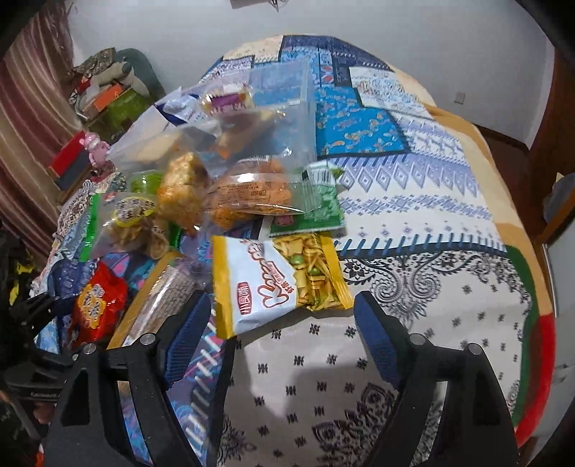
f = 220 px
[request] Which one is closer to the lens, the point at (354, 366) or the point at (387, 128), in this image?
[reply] the point at (354, 366)
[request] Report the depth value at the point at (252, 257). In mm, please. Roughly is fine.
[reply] 133 millimetres
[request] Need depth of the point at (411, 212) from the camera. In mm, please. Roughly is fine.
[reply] 153 millimetres
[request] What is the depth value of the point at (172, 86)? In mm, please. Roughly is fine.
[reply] 1249 millimetres
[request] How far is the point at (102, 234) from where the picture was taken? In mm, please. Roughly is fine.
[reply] 138 millimetres
